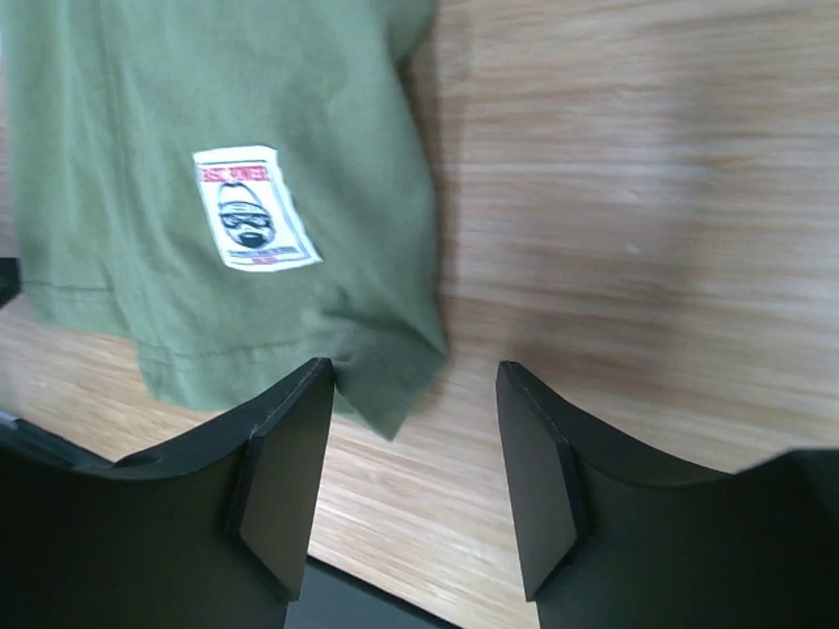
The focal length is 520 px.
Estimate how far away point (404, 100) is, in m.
0.135
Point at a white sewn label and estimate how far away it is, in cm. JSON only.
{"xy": [260, 236], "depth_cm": 16.4}
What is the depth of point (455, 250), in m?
0.150
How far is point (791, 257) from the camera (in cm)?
11.0
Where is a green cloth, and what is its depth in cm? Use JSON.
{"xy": [123, 88], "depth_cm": 17.4}
